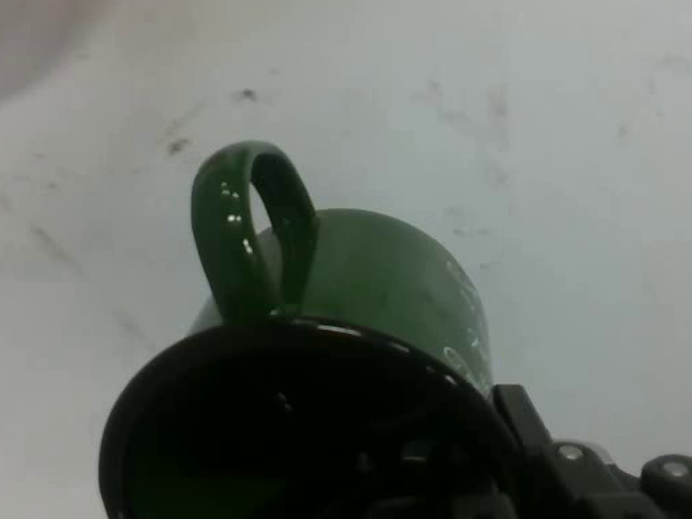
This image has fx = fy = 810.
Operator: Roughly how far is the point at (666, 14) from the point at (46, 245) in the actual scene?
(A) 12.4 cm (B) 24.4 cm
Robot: (B) 24.4 cm
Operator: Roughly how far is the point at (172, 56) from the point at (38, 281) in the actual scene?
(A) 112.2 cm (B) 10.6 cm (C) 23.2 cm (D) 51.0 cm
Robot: (B) 10.6 cm
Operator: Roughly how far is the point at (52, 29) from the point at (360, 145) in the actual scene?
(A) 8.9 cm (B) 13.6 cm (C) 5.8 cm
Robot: (B) 13.6 cm
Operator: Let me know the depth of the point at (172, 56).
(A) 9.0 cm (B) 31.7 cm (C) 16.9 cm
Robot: (B) 31.7 cm
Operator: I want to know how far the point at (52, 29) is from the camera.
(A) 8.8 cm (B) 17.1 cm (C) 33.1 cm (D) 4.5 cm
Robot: (C) 33.1 cm
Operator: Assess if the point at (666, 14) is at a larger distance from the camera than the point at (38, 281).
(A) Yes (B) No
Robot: (B) No
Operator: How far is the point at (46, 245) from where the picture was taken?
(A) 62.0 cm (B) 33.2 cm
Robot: (B) 33.2 cm
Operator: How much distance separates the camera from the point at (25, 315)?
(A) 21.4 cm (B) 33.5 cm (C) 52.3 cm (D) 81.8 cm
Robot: (B) 33.5 cm
